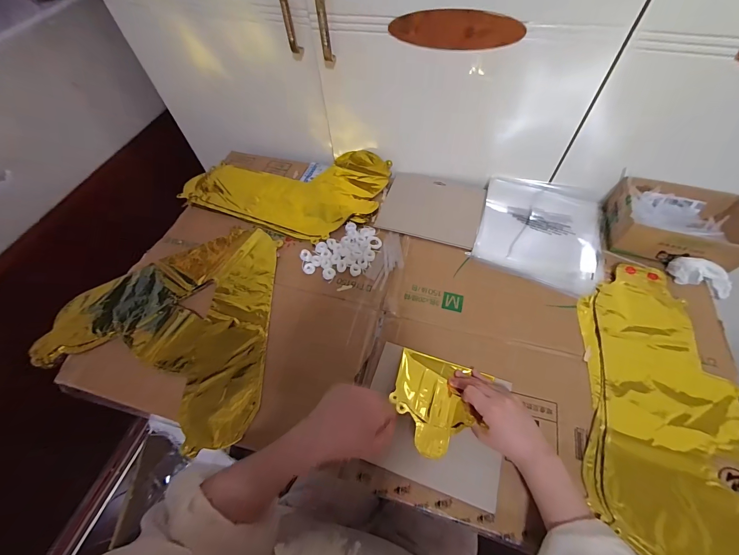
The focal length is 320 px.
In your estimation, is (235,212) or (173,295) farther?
(235,212)

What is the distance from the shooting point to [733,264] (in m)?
0.511

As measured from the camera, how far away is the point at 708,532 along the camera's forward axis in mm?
378

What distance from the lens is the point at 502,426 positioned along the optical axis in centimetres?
40.1

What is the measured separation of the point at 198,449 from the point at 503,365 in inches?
17.69

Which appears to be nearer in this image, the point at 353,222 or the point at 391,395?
the point at 391,395

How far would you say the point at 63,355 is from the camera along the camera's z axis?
0.538 metres

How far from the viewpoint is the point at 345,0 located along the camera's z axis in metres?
0.505

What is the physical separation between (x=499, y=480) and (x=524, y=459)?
0.173 feet

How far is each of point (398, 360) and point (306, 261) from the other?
245 mm

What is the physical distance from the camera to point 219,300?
0.560m

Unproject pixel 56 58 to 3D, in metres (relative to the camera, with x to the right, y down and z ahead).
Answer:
(-0.765, -0.535, 0.786)

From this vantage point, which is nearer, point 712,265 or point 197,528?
point 197,528

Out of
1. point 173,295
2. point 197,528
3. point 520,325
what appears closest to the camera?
point 197,528

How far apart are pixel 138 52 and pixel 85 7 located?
10.28 inches

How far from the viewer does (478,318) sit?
52.4 centimetres

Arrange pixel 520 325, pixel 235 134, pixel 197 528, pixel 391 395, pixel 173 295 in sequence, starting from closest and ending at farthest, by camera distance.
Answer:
1. pixel 197 528
2. pixel 391 395
3. pixel 520 325
4. pixel 173 295
5. pixel 235 134

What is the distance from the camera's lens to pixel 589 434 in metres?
0.434

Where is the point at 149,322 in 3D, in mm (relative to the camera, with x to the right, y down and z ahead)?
(-376, 77, 550)

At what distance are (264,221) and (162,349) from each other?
0.294m

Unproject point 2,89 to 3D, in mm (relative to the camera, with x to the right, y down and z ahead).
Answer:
(-769, -393, 674)

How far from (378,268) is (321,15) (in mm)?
404

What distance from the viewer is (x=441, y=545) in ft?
1.642
